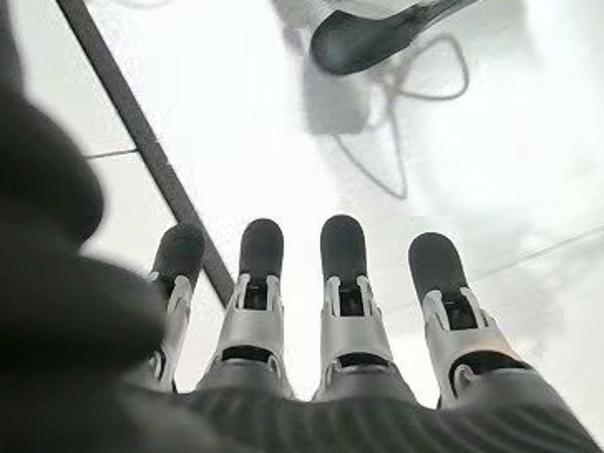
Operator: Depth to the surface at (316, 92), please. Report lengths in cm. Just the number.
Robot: 55.0
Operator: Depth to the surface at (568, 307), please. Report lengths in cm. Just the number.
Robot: 52.7
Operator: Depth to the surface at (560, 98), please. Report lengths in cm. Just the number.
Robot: 50.0
